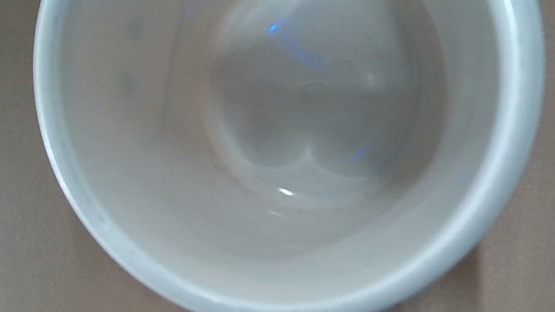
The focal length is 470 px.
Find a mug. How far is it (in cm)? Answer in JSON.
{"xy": [290, 59], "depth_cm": 16.6}
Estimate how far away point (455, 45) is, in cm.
12.5
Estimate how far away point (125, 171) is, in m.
0.114
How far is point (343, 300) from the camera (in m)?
0.096
